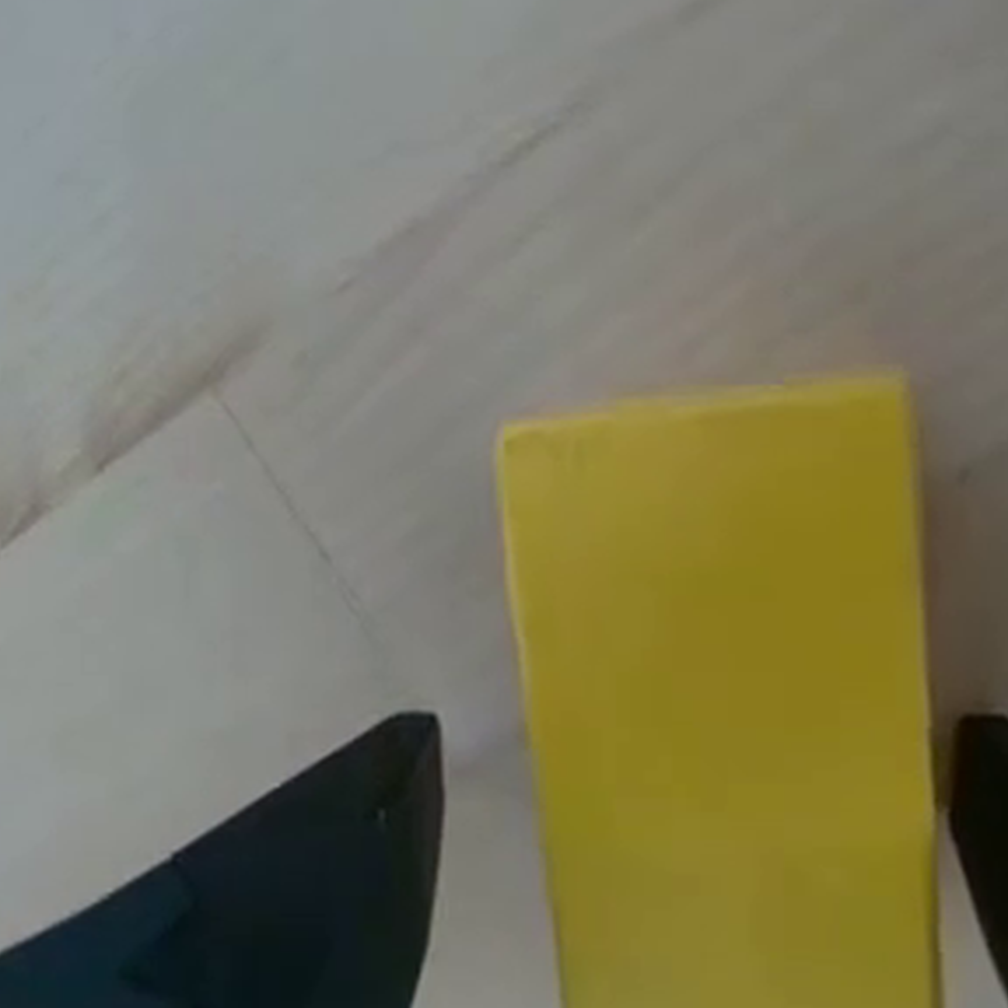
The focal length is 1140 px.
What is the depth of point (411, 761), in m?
0.092
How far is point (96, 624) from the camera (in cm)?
13.7
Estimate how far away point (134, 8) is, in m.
0.120
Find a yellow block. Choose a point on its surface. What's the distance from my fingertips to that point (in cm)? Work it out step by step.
Where the fingertips would meet: at (715, 764), depth ≈ 10.9 cm
Yellow block: at (712, 509), depth ≈ 8.6 cm
Forward = object depth - fingertip depth = 8.6 - 10.9 = -2.3 cm
Right of the fingertips ≈ -0.3 cm
Down from the fingertips ≈ -2.3 cm
Total distance = √(forward² + right² + down²) = √((-2.3)² + (-0.3)² + (-2.3)²) = 3.3 cm
